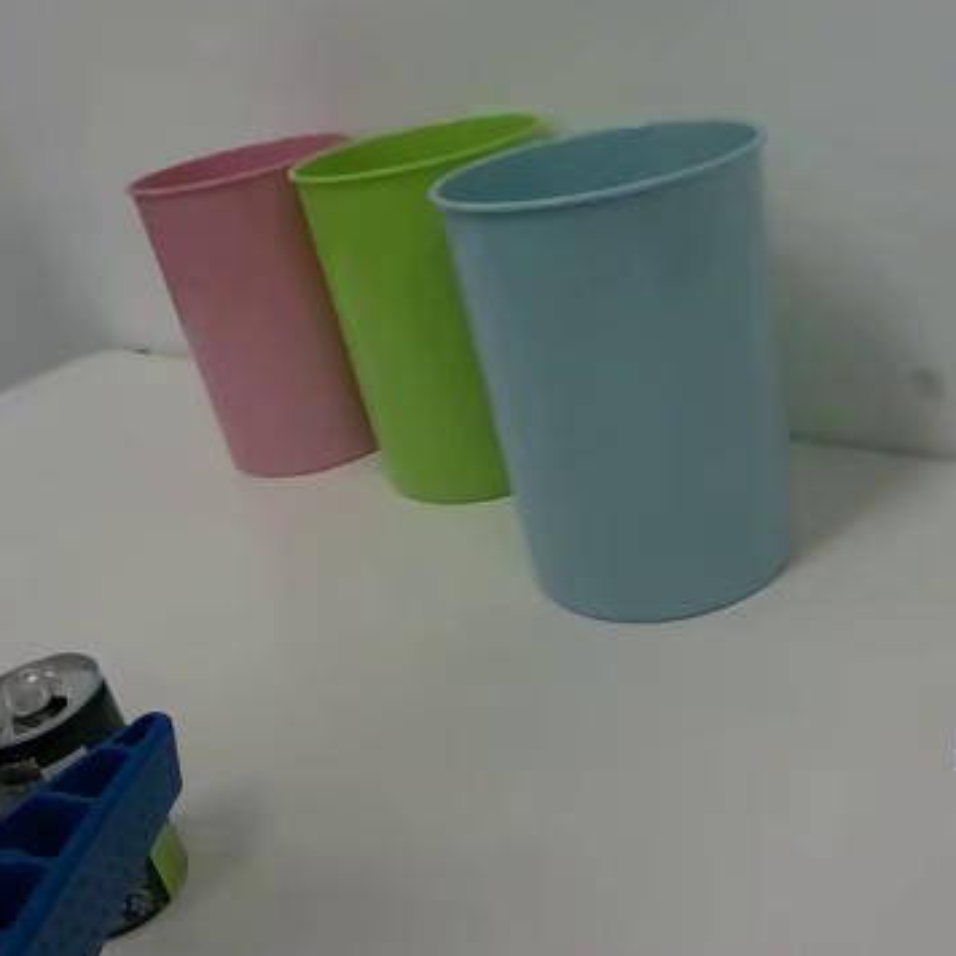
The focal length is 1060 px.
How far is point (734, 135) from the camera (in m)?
0.54
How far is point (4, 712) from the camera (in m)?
0.39
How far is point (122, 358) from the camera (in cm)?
116.8
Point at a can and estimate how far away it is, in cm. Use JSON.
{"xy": [38, 715], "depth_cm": 38.4}
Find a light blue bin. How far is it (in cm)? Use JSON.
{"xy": [621, 366], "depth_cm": 47.6}
